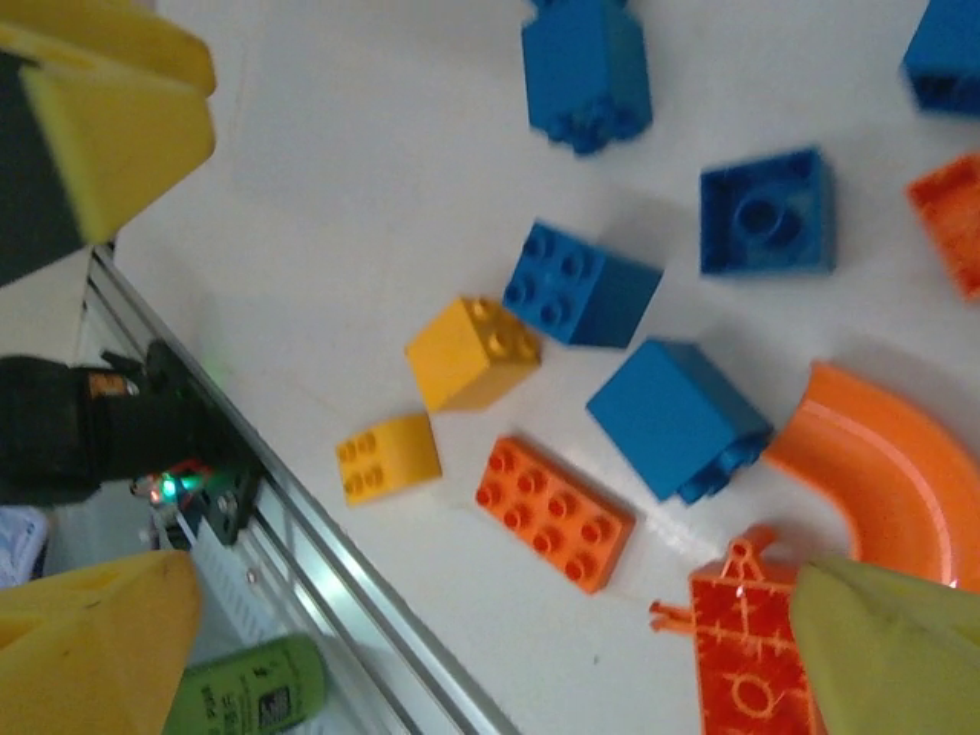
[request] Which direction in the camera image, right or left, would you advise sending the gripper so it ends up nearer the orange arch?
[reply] Right
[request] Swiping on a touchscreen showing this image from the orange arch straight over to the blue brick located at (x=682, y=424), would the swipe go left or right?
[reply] Left
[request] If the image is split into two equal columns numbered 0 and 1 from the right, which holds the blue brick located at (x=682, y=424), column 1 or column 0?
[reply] Column 0
